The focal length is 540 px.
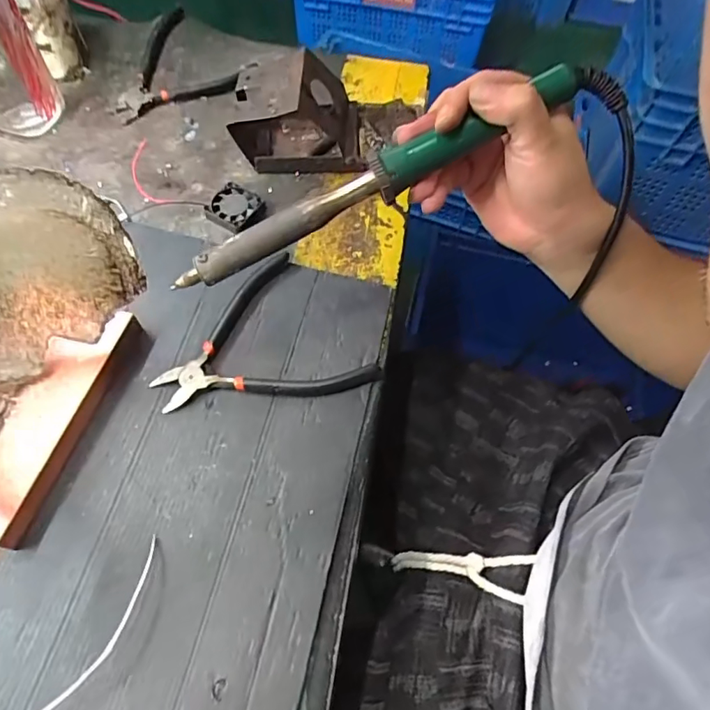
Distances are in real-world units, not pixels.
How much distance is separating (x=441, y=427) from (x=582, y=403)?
0.14 metres

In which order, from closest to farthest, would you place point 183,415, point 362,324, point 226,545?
point 226,545
point 183,415
point 362,324

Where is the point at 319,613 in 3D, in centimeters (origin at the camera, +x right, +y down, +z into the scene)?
(-2.2, 15.8, 32.9)

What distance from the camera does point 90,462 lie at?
362mm

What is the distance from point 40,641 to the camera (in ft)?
1.03

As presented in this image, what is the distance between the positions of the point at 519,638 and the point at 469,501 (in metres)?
0.12

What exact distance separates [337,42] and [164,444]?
1366 millimetres

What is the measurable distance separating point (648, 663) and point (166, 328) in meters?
0.38

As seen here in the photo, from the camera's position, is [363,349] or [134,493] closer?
[134,493]

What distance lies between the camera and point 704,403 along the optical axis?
0.35m

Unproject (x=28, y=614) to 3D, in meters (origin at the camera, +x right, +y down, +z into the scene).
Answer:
(-0.196, 0.156, 0.322)

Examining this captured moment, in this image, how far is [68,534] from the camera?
0.34 m

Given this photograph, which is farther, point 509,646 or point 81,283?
point 509,646

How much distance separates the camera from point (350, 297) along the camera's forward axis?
43.8 cm

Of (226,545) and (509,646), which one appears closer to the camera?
(226,545)

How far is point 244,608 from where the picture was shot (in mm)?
328

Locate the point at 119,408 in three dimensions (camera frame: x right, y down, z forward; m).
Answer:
(-0.168, 0.038, 0.383)

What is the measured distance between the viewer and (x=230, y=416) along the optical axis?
1.272ft

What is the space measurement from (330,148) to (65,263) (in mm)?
269

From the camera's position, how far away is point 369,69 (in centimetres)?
58.3

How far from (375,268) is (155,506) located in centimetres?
24.9

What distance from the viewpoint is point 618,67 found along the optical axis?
1.02 metres

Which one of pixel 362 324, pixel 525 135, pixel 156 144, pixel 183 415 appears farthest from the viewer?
pixel 156 144
